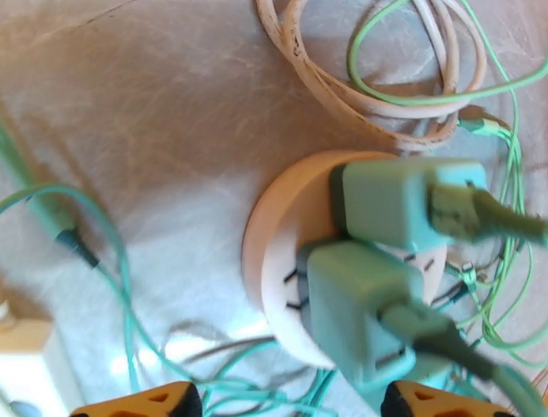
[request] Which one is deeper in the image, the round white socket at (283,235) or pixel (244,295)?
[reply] It would be pixel (244,295).
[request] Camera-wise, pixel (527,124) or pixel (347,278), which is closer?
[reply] Pixel (347,278) is in front.
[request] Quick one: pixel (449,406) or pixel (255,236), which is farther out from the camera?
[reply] Pixel (255,236), I'd say.
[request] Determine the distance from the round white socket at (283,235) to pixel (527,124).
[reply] Roughly 24.7cm in a straight line.
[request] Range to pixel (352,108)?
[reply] Close to 15.3cm.
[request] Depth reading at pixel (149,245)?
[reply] Depth: 13.5cm.
